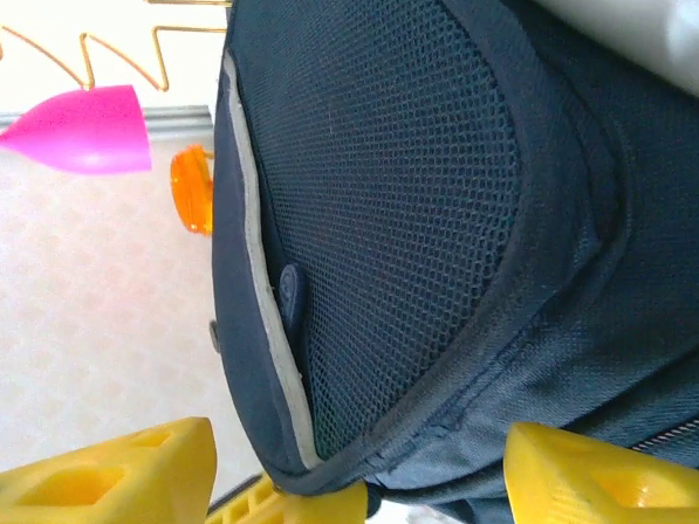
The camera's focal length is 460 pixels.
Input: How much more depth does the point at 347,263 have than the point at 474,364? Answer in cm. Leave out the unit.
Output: 3.8
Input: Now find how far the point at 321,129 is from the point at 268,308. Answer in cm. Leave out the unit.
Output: 5.9
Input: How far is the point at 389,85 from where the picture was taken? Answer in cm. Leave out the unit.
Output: 11.5
